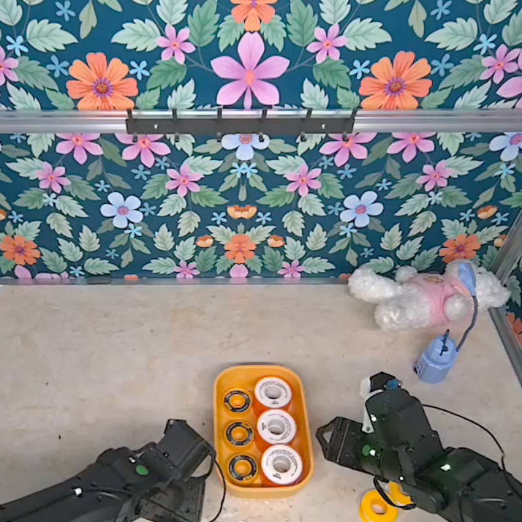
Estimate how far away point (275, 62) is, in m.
0.885
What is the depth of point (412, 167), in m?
1.037
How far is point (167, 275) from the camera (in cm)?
125.5
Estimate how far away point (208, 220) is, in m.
1.138
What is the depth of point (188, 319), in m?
1.158
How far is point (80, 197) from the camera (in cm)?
109.6
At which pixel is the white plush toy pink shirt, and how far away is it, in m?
(404, 299), 1.057 m
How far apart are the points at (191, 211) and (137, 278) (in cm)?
23.2
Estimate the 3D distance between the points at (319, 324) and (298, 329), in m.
0.055
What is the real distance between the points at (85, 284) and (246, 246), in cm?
38.3
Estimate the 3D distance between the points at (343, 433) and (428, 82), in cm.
61.8
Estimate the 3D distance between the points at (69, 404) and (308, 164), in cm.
65.4
